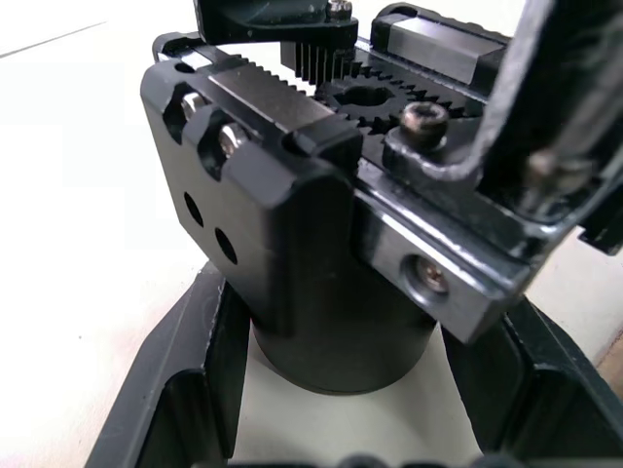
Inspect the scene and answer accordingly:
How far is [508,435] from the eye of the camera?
6.3 cm

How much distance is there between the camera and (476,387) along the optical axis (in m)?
0.070

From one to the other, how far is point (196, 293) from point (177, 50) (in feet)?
0.139

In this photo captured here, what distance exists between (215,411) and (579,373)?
55mm

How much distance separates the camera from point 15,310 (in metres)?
0.095

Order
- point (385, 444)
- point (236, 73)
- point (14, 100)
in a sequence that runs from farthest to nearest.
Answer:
1. point (14, 100)
2. point (385, 444)
3. point (236, 73)

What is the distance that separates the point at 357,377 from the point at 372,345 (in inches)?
0.42

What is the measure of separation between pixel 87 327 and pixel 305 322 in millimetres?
64

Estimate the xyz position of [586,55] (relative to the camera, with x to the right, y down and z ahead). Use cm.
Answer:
(2.0, -1.3, 2.8)

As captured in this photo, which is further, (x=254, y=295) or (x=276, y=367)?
(x=276, y=367)

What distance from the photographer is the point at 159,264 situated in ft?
0.352

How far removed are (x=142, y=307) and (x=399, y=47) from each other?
0.084 m

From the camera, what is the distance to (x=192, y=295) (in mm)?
67

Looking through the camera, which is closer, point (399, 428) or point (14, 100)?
point (399, 428)

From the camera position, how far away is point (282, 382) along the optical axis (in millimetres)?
88

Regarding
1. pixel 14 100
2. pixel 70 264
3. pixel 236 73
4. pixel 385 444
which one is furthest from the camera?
pixel 14 100

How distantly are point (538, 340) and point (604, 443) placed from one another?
0.049ft

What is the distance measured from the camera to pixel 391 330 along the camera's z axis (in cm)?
7.0

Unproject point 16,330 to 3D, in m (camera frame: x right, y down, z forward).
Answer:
(-0.072, 0.024, 0.092)

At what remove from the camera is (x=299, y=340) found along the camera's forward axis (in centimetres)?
6.5

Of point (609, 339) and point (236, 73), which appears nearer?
point (236, 73)

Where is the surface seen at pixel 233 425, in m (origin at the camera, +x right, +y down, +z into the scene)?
(-0.014, 0.034, 0.068)

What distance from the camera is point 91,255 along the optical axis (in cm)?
10.8
